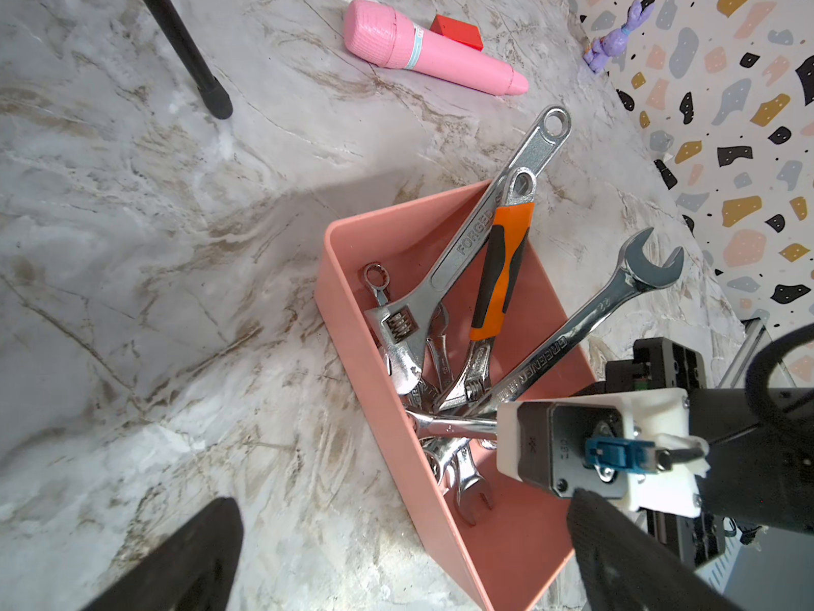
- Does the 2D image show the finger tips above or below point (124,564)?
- above
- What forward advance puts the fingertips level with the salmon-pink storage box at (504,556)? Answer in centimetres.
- 7.7 centimetres
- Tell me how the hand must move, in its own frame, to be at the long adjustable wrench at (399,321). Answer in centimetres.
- left by 0.5 centimetres; down by 3.0 centimetres; forward by 16.1 centimetres
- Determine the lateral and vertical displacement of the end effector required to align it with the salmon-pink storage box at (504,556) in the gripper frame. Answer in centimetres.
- right by 6.7 centimetres; down by 15.5 centimetres
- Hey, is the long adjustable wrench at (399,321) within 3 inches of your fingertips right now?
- no
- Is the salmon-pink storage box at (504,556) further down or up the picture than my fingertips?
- down
